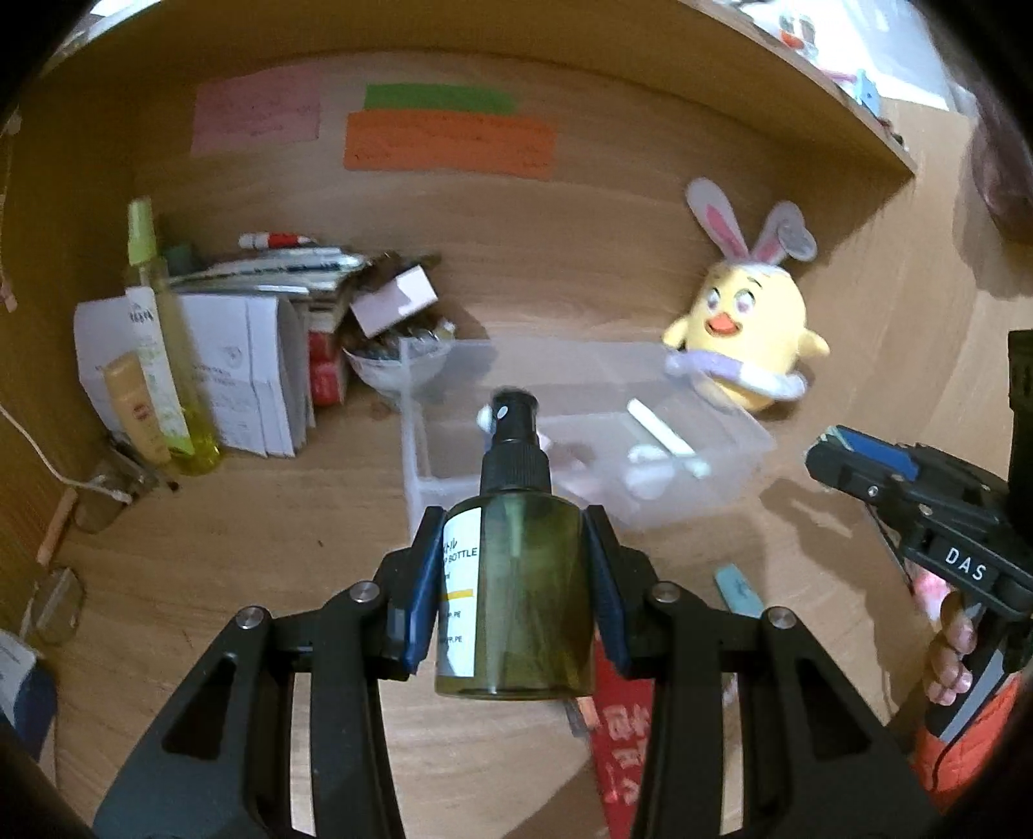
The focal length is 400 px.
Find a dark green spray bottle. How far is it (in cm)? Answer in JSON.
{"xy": [514, 621], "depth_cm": 8.0}
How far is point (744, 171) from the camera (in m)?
0.377
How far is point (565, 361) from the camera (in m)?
0.347
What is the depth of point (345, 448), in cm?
30.4
